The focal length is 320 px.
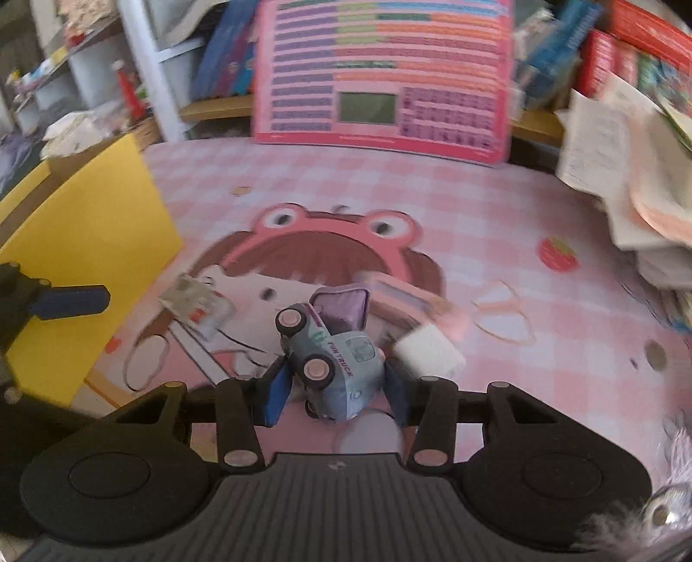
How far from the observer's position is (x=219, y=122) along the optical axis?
49.4 cm

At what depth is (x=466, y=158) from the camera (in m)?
0.302

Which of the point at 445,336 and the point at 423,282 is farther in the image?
the point at 423,282

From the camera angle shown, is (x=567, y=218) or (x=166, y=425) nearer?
(x=166, y=425)

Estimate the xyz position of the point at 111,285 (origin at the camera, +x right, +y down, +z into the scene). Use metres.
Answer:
(-0.170, -0.004, 0.208)

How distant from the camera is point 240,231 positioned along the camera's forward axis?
27.5 centimetres

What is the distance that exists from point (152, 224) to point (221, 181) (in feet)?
0.429

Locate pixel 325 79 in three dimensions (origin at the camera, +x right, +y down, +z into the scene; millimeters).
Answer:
(-8, -245, 321)

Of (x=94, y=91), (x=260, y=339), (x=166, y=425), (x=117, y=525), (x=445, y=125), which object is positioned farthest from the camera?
(x=94, y=91)

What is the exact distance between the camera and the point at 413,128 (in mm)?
311

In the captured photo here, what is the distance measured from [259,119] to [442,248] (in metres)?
0.298

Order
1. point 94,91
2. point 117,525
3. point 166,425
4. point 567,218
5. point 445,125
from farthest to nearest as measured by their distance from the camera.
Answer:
point 94,91, point 445,125, point 567,218, point 166,425, point 117,525

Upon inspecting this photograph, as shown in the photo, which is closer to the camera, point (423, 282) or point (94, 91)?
point (423, 282)

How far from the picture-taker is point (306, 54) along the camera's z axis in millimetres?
313

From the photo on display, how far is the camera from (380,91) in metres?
0.306

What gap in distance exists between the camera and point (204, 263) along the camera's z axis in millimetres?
254

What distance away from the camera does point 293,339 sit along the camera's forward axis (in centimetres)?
13.0

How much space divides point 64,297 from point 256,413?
0.136 meters

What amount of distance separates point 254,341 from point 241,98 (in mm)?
437

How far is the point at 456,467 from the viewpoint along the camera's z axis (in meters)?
0.054

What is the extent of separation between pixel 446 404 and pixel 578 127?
0.295 m

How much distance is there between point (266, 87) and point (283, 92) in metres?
0.028

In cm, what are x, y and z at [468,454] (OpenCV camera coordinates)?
(6.7, 8.1, 13.6)
